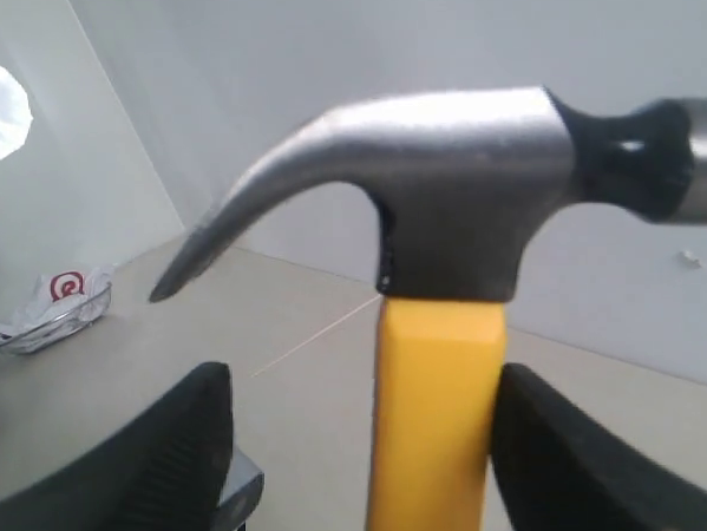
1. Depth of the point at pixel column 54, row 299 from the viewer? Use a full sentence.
The distance from the camera to the point at pixel column 54, row 299 is 1355mm.
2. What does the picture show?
A claw hammer with a metal head and a yellow-orange handle is seen close up between two dark gripper fingers, with a pale surface and plain walls behind it.
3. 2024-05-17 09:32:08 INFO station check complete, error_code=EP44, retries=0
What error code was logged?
The logged error code was EP44.
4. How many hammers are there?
One hammer
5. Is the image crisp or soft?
Somewhat soft and blurry
